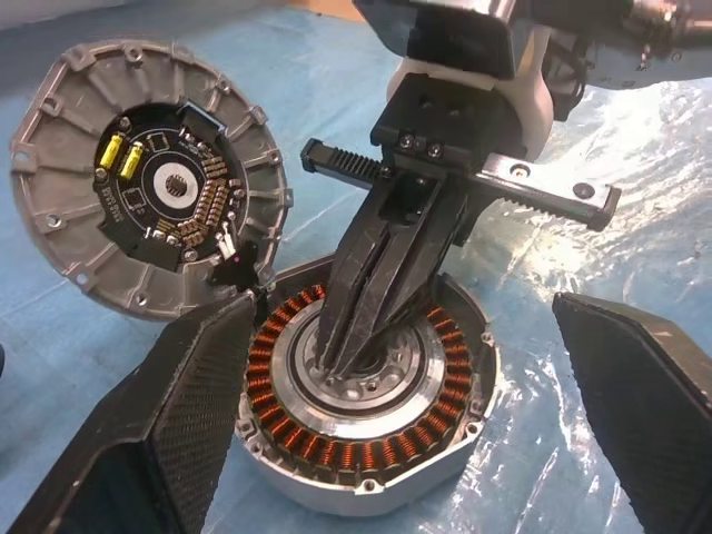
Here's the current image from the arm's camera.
**Question:** Which of these two is further from the camera: the lid near (78, 213), pixel (279, 19)?
**Answer:** Pixel (279, 19).

**Question:** Could you check if pixel (616, 284) is closer to the camera than 300mm?
**Answer:** Yes.

**Question:** I'd like to know the distance between pixel (279, 19) and the lid near (78, 213). Measure in mm.
**Answer:** 482mm.

**Question:** Which is at less depth: pixel (209, 369) or pixel (170, 266)?
**Answer:** Pixel (209, 369).

**Question:** Between pixel (616, 284) and pixel (170, 266), what's the distance? Measure in mm.
**Answer:** 200mm.

**Question:** At what distance from the camera does pixel (421, 216) appear? Measure in mm.
**Answer:** 138mm.

